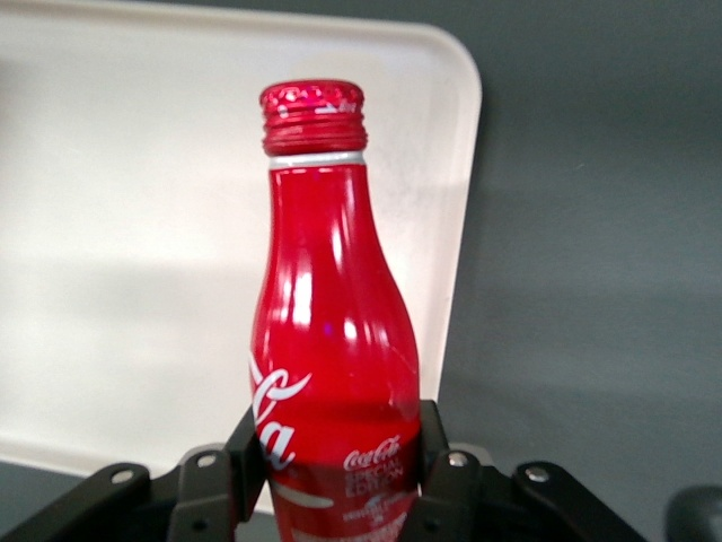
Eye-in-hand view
How far is the bottle at <332, 339> from where the picture was taken? Answer: The camera is 107 millimetres from the bottle at <332, 339>.
How far away does the tray at <135, 226> sit from the point where this was shot? Answer: About 247 millimetres from the camera.
How far from the camera would you say point <196, 334> is? Answer: 249 millimetres.
Quick one: depth of point <528, 404>? Answer: The depth is 232 millimetres.
Work out which of point <535, 287> and point <380, 316> is closer to the camera. Answer: Looks like point <380, 316>.
Which is closer to where the photo was taken from, point <467, 500> or point <85, 32>? Answer: Point <467, 500> is closest.
Can you tell how far point <208, 17> is from the camera? Answer: 230 millimetres from the camera.
